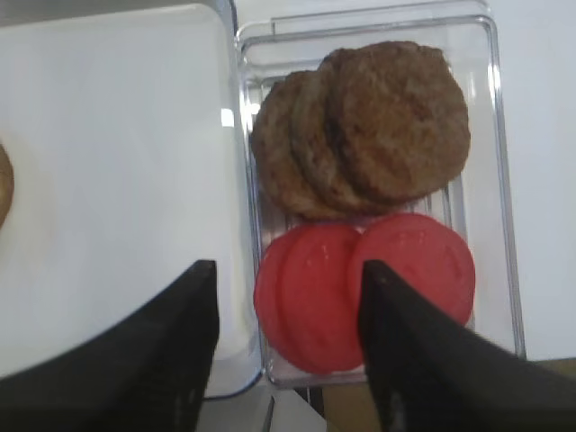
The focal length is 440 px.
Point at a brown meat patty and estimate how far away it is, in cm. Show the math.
Location: (284, 184)
Opposite edges: (276, 85), (306, 217)
Size in the image = √((306 − 276)² + (217 − 85)²) = 135 px
Real size ≈ 7.0 cm
Distance = focal length × real size ÷ size in the image = 440 × 7.0 ÷ 135 = 22.8 cm
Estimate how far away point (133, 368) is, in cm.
6.5
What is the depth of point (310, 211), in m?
0.229
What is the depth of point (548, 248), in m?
0.270
